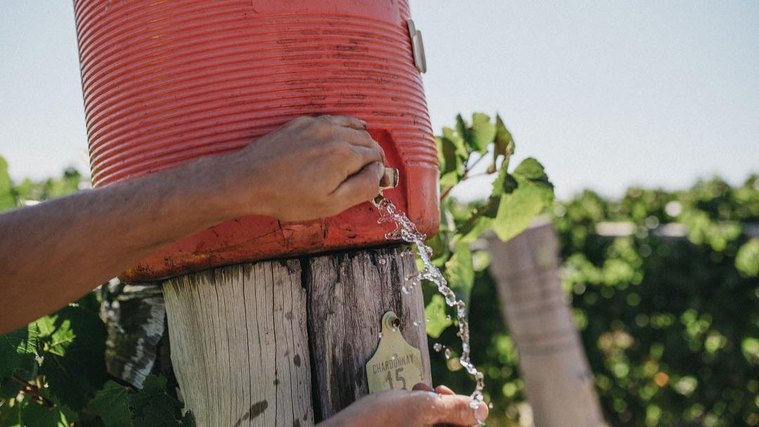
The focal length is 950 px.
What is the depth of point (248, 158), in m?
0.65
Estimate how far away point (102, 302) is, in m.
0.99
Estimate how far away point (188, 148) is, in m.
0.70
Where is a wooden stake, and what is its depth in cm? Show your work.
Location: (286, 333)
Edges: (174, 368), (420, 295)
Span in pixels = √((420 − 174)² + (368 − 295)²) = 257 px
Real span ≈ 20.0 cm
Distance from the camera = focal length × real span ÷ span in pixels = 950 × 20.0 ÷ 257 = 73.9 cm
